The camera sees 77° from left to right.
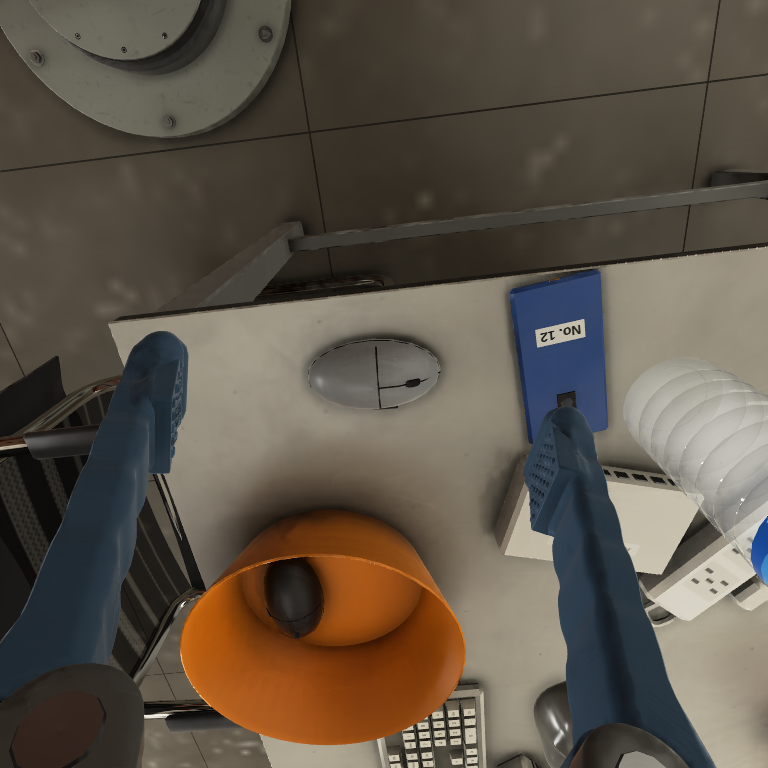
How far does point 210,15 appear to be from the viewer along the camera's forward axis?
82.5cm

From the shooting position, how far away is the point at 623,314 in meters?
0.402

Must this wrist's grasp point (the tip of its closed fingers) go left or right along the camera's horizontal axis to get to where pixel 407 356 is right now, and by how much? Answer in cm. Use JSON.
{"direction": "right", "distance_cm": 2.5}

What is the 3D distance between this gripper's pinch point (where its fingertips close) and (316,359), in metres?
0.237

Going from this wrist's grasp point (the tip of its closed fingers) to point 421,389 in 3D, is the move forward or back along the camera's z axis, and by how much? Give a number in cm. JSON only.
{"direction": "forward", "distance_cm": 22.3}

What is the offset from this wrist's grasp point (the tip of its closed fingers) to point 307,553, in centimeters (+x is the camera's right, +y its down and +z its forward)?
(-5.6, 12.8, 21.4)

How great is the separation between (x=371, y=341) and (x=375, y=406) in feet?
0.177

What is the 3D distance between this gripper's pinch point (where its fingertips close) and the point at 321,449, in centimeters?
28.7

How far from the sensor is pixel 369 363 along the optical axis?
0.385 meters

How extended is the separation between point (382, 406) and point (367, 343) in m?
0.054

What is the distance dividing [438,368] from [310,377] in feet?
0.353

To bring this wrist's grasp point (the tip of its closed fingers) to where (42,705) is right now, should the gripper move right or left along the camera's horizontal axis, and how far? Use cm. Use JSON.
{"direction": "left", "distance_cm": 3.5}

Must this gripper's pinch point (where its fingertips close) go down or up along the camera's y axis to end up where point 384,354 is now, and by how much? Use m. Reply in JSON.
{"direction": "up", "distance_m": 0.032}

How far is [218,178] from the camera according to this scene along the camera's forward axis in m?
1.023

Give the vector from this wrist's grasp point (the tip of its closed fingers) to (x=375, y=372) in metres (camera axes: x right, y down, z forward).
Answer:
(-0.001, -0.018, 0.208)

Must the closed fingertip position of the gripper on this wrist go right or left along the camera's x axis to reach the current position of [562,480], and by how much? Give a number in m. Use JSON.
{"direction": "right", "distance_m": 0.059}

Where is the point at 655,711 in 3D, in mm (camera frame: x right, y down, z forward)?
(44, 53, 79)

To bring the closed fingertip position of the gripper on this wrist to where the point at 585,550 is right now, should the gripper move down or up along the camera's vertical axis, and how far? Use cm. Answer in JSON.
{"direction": "down", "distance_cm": 3.1}

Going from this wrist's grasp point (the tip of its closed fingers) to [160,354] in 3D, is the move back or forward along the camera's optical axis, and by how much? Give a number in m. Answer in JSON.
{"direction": "back", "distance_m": 0.027}

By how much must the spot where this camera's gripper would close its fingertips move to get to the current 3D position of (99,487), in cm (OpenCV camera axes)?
(-5.1, 1.2, -7.9)
